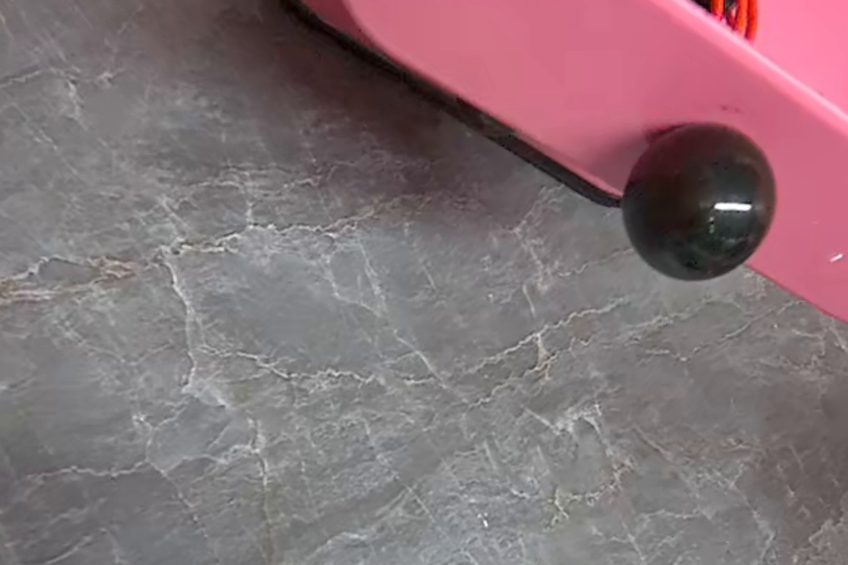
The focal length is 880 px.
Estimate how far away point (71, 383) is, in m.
0.234
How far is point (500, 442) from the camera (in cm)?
29.7
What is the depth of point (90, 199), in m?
0.258
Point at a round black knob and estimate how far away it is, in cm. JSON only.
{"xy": [702, 185], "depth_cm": 17.8}
